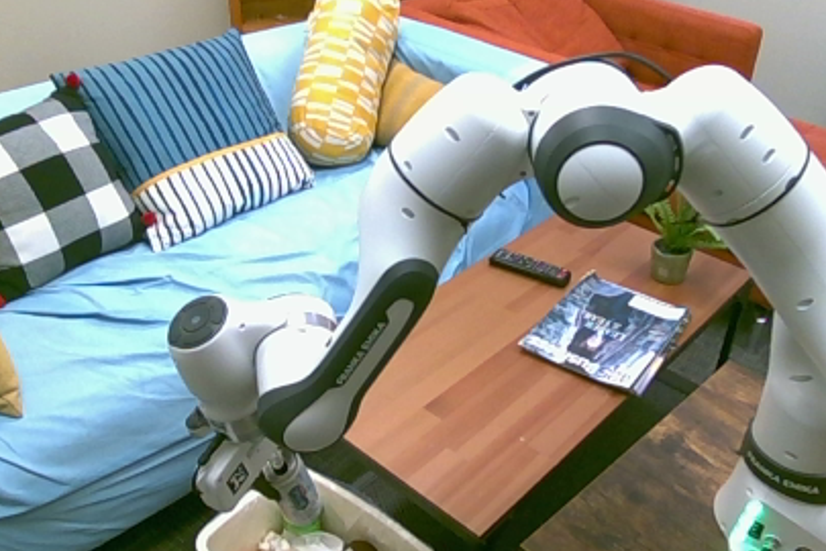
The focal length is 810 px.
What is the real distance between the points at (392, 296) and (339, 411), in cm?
13.9
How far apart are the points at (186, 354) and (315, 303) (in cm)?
14.5
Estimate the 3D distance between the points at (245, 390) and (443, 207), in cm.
31.3
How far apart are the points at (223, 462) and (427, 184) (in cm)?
41.6
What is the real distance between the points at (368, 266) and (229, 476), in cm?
34.5
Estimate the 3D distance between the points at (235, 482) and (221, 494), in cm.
2.4
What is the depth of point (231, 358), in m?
0.840
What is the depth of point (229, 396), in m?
0.870
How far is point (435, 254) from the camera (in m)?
0.761
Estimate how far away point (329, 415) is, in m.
0.805
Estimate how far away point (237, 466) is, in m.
0.954
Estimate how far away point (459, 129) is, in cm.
71.4
